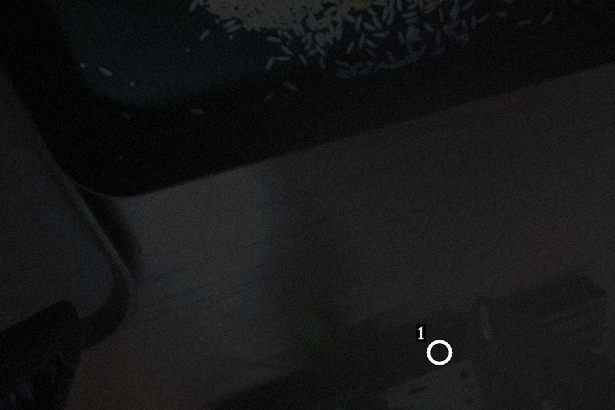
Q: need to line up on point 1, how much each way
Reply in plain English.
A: The planar move that aligns the end effector with point 1 is 12.5 centimetres to the right and 15.4 centimetres down.
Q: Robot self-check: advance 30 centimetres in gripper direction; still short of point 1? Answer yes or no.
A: No.
